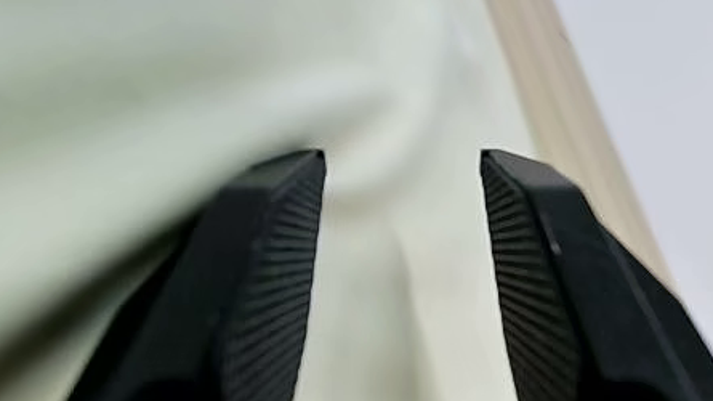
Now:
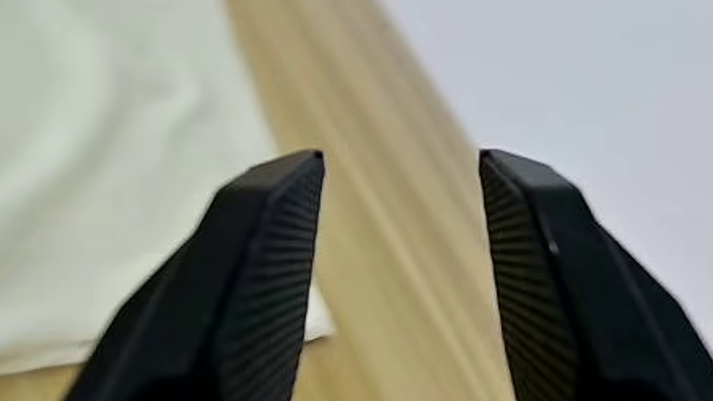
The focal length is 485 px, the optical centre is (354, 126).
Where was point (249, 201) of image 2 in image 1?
on the gripper
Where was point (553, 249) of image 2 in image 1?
on the gripper
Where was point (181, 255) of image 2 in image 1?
on the gripper
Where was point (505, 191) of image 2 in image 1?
on the gripper
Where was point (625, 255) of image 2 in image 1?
on the gripper
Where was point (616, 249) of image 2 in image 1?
on the gripper
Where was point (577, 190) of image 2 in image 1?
on the gripper
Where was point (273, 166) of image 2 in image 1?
on the gripper
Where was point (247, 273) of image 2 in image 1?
on the gripper
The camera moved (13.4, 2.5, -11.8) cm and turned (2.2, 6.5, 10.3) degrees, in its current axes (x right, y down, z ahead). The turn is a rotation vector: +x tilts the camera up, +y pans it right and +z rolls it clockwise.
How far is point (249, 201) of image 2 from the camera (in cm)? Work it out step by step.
Same point in image 1: it moves with the camera, so can't triangulate
Estimated depth ≈ 7.0 cm
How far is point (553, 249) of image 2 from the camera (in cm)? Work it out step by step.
Same point in image 1: it moves with the camera, so can't triangulate
Estimated depth ≈ 6.4 cm
